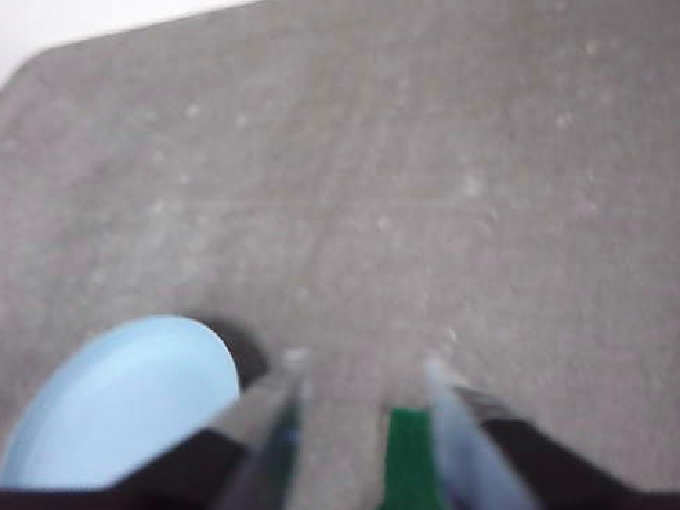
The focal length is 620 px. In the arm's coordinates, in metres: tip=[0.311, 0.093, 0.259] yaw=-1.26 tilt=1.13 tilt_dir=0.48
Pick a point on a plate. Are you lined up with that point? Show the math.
Plate: pixel (122, 398)
Going straight down, the gripper lands: below the picture
Offset right in the picture ≈ -0.280 m
Offset up in the picture ≈ 0.165 m
Picture right, in the arm's axes = (cos(yaw), sin(yaw)) = (cos(-1.26), sin(-1.26)) = (0.306, -0.952)
Picture up, in the arm's axes = (-sin(yaw), cos(yaw)) = (0.952, 0.306)
Move = offset right × picture right + offset up × picture up = -0.280 × (0.306, -0.952) + 0.165 × (0.952, 0.306) = (0.071, 0.317) m
New position = tip + move = (0.311, 0.093) + (0.071, 0.317) = (0.382, 0.410) m
Distance to move = √(0.071² + 0.317²) = 0.325 m
Lined up (within 0.02 m)? 0.325 ≥ 0.02, so no
